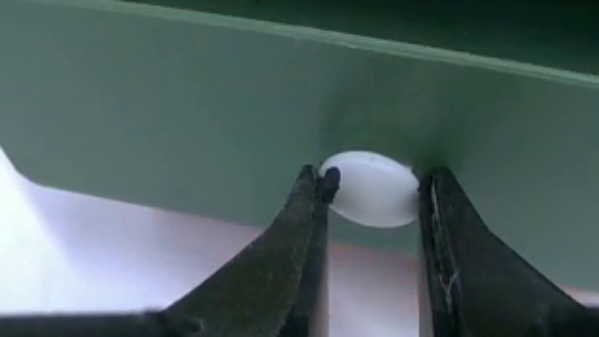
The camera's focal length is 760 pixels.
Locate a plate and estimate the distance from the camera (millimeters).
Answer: Not in the image
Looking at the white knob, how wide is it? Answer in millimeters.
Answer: 15
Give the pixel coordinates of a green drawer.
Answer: x=240, y=85
